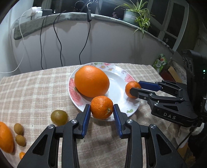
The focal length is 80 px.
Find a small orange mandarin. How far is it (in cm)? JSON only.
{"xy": [102, 107], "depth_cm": 10.3}
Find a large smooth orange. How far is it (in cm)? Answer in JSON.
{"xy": [91, 81], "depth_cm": 14.3}
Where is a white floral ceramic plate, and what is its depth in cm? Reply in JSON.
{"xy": [116, 93], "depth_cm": 20.7}
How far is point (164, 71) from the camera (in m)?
0.62
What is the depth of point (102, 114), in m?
0.10
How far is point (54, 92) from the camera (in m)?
0.17
